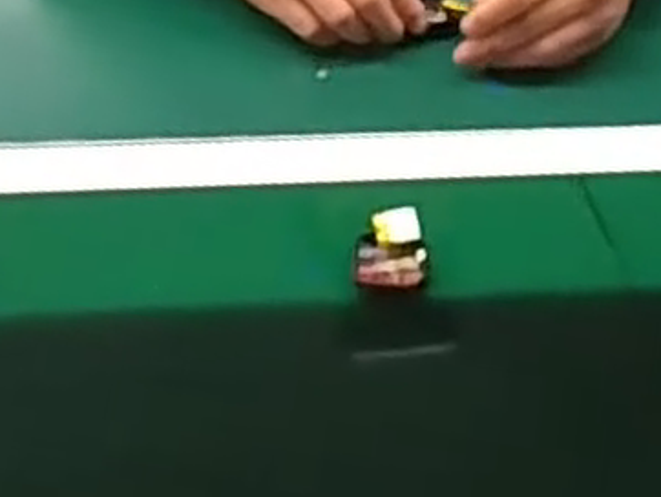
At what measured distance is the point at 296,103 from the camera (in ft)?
2.666

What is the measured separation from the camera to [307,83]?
0.823 meters

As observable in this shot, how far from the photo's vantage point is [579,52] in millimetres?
802

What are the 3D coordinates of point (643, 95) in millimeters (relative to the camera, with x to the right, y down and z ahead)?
(192, -93, 807)

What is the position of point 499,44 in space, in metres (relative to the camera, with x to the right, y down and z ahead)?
(0.101, -0.121, 0.789)

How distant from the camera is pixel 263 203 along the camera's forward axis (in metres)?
0.699

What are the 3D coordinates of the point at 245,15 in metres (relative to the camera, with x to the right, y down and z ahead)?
(-0.056, -0.154, 0.879)

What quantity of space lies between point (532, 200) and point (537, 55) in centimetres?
12.0

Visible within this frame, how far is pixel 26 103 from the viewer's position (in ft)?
2.745

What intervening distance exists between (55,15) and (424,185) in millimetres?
328

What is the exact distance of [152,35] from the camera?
0.878 m

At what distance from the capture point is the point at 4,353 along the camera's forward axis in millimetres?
843

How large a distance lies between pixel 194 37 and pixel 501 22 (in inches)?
8.27

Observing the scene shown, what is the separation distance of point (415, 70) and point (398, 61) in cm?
1.4

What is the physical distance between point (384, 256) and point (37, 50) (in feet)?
1.057

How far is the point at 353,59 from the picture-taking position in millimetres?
831

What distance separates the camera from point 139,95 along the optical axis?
83.7 cm
